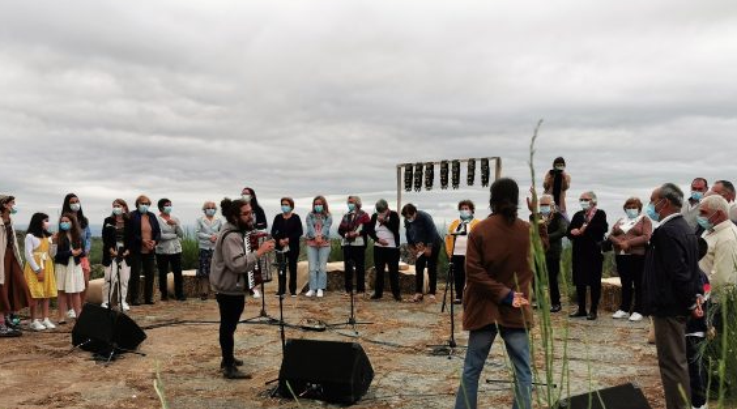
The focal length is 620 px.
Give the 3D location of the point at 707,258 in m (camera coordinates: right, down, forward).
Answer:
(2.81, 0.45, 5.17)

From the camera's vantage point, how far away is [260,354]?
742cm

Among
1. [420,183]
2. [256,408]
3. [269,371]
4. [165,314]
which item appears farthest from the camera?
[420,183]

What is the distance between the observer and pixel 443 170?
14.7m

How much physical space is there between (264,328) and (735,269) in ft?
20.1

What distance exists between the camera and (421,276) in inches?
463

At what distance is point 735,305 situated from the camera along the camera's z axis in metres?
5.19

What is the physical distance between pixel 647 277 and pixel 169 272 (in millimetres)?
11233

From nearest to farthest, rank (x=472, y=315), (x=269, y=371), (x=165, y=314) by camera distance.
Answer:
(x=472, y=315) → (x=269, y=371) → (x=165, y=314)

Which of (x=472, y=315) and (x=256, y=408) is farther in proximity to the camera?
(x=256, y=408)

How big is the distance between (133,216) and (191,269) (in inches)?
155

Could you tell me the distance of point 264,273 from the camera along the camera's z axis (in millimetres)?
6886

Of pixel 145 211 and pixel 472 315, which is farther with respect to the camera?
pixel 145 211

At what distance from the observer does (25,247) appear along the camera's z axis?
865 cm

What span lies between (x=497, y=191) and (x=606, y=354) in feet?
13.2

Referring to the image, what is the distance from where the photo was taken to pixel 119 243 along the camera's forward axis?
9312 millimetres

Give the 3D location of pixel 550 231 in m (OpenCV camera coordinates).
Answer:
(2.76, 0.42, 9.40)

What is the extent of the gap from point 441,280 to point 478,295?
11.1 meters

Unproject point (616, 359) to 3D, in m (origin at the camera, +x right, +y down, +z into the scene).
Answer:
(2.79, 1.75, 6.99)

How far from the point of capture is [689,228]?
4437 millimetres

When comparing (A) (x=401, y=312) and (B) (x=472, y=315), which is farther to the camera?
(A) (x=401, y=312)

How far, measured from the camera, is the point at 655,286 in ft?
14.6

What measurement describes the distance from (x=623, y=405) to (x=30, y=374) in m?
5.95
